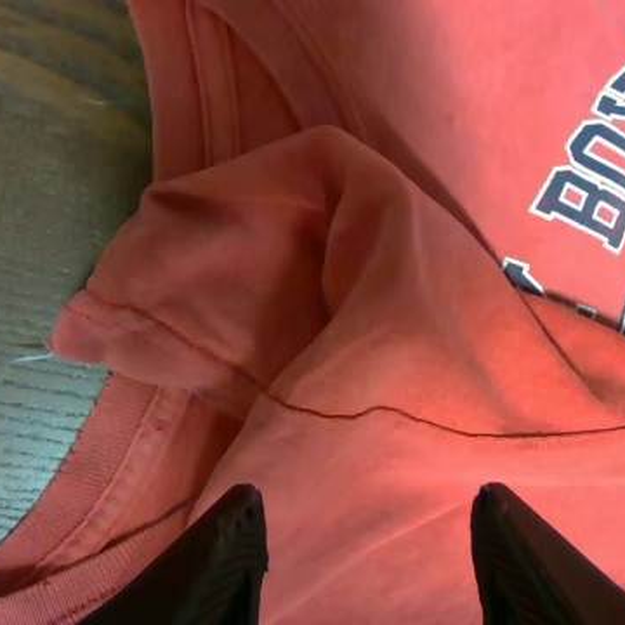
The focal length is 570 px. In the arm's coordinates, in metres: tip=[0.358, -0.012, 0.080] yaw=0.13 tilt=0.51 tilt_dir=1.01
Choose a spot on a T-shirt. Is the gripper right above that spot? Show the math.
T-shirt: pixel (349, 375)
Spot straight below the gripper: (290, 421)
Error right in the picture: about 0.015 m
Error up in the picture: about 0.012 m
Picture right, in the arm's axes = (cos(yaw), sin(yaw)) = (cos(0.13), sin(0.13)) = (0.992, 0.130)
Picture up, in the arm's axes = (-sin(yaw), cos(yaw)) = (-0.130, 0.992)
Move = error right * picture right + error up * picture up = 0.015 * (0.992, 0.130) + 0.012 * (-0.130, 0.992) = (0.013, 0.014) m
Target = tip + move = (0.358, -0.012) + (0.013, 0.014) = (0.371, 0.002) m
Length of the move = sqrt(0.013^2 + 0.014^2) = 0.019 m
Lined up (within 0.02 m)? 0.019 < 0.02, so yes
